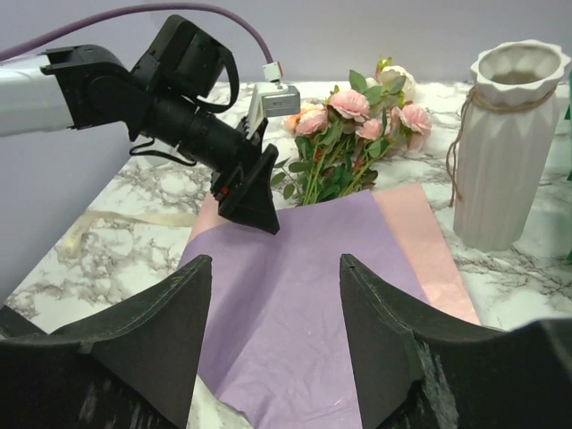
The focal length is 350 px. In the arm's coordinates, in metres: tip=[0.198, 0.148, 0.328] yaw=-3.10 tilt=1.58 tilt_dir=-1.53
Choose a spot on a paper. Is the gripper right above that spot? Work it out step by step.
Paper: pixel (274, 357)
Going straight down, the gripper lands at: (370, 414)
Gap right in the image ≈ -0.112 m
Gap up in the image ≈ 0.074 m
Image right, in the arm's axes = (cos(yaw), sin(yaw)) = (cos(-3.10), sin(-3.10)) = (-0.999, -0.042)
Image up, in the arm's axes = (-sin(yaw), cos(yaw)) = (0.042, -0.999)
Move = gap right * image right + gap up * image up = -0.112 * (-0.999, -0.042) + 0.074 * (0.042, -0.999) = (0.115, -0.069) m
Goal = tip + move = (0.198, 0.148) + (0.115, -0.069) = (0.313, 0.079) m
Distance to move = sqrt(0.115^2 + (-0.069)^2) = 0.134 m
Lined up (within 0.02 m)? 0.134 >= 0.02, so no
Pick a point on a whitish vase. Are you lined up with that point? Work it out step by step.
Whitish vase: pixel (503, 147)
Going straight down, the gripper lands at: (370, 414)
Gap right in the image ≈ 0.171 m
Gap up in the image ≈ 0.170 m
Image right, in the arm's axes = (cos(yaw), sin(yaw)) = (cos(-3.10), sin(-3.10)) = (-0.999, -0.042)
Image up, in the arm's axes = (-sin(yaw), cos(yaw)) = (0.042, -0.999)
Move = gap right * image right + gap up * image up = 0.171 * (-0.999, -0.042) + 0.170 * (0.042, -0.999) = (-0.164, -0.177) m
Goal = tip + move = (0.198, 0.148) + (-0.164, -0.177) = (0.034, -0.029) m
Distance to move = sqrt((-0.164)^2 + (-0.177)^2) = 0.241 m
Lined up (within 0.02 m)? 0.241 >= 0.02, so no
